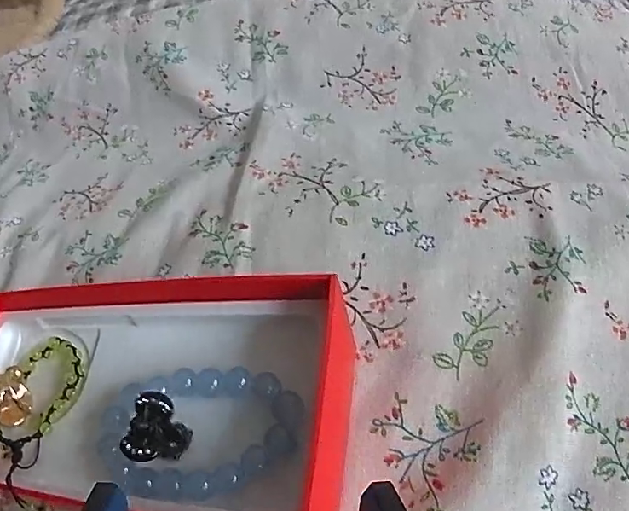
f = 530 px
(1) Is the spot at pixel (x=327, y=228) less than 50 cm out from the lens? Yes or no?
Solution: Yes.
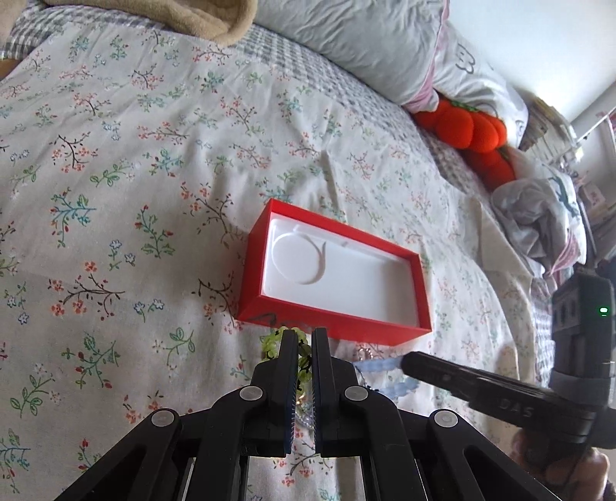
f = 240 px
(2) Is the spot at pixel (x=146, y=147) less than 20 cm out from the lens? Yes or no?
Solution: No.
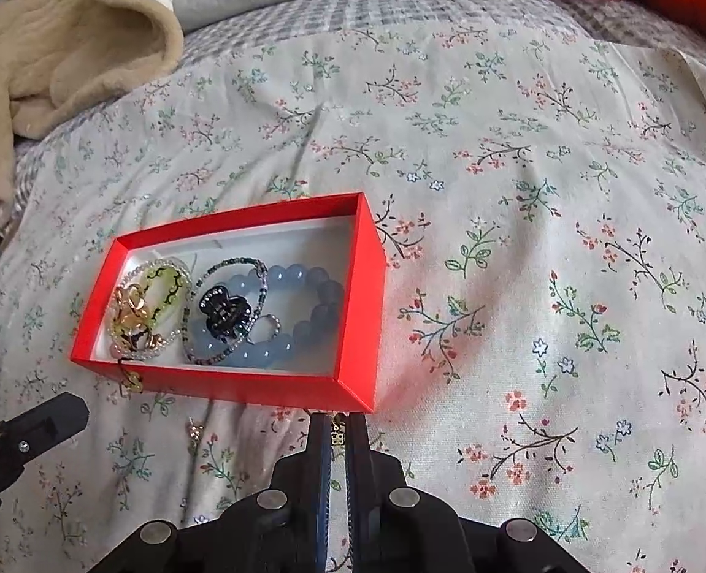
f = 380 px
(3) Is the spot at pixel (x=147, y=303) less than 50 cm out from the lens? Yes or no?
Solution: Yes.
